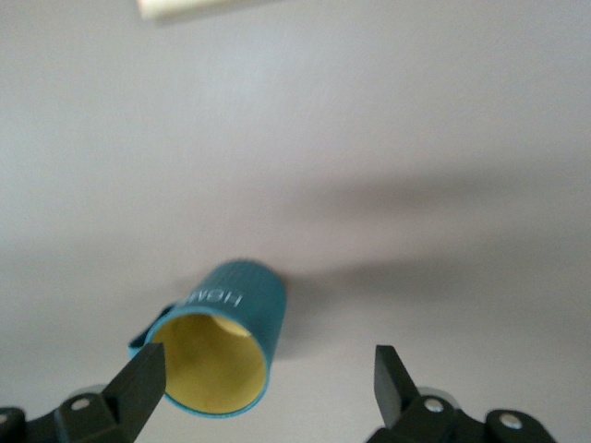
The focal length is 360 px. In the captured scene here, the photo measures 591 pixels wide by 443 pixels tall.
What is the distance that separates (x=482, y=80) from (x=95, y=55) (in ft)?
0.963

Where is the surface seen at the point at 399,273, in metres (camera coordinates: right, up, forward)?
(0.083, -0.042, 0.294)

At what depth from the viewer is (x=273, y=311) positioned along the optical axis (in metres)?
0.264

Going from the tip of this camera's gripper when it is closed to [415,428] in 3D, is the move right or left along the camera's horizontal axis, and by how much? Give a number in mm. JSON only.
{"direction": "right", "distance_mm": 42}

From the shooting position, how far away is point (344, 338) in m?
0.314

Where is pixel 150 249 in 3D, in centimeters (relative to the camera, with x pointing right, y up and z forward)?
(-13.0, -2.4, 31.5)

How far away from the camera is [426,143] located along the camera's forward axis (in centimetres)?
26.6

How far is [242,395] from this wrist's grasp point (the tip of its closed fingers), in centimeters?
9.8

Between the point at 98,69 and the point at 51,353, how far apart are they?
28.0 cm

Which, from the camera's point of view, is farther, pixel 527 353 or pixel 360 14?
pixel 527 353

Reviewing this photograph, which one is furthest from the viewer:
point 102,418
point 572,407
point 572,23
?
point 572,407

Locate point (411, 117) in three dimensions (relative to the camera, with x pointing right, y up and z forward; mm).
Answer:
(84, 78, 263)

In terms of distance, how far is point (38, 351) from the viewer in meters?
0.358

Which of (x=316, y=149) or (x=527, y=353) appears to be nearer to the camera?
(x=316, y=149)

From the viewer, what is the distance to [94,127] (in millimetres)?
294

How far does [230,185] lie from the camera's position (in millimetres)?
293

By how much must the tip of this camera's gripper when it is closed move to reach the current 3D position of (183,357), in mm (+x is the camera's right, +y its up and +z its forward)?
(-73, -38, 95)

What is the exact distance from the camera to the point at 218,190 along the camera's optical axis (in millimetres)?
295

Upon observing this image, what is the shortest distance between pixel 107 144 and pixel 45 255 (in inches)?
5.00

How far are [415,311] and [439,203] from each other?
0.093 m

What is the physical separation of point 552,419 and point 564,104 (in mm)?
264

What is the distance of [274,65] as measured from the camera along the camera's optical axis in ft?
0.871

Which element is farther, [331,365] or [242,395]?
[331,365]

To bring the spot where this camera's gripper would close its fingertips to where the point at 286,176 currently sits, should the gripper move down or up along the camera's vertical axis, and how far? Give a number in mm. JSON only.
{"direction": "up", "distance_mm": 97}

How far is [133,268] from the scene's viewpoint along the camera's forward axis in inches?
12.67

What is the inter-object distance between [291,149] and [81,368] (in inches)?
12.03

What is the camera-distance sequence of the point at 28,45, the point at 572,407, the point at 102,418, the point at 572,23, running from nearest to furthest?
the point at 102,418
the point at 572,23
the point at 28,45
the point at 572,407
